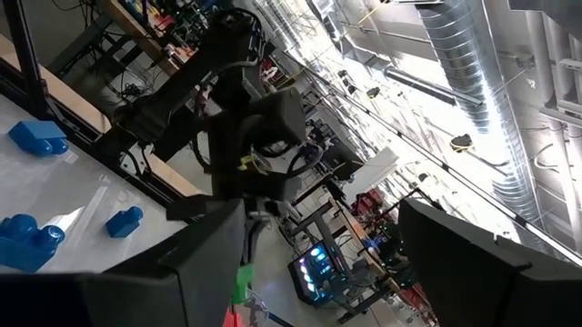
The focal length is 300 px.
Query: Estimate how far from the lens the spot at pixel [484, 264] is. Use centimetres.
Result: 6.3 cm
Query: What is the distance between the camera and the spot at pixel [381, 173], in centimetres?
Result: 429.2 cm
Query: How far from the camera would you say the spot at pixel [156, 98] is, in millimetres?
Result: 597 mm
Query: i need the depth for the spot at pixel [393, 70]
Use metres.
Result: 4.820 m
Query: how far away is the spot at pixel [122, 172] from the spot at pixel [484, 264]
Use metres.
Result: 0.697 m
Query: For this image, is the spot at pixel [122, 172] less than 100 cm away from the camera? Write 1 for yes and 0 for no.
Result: 1
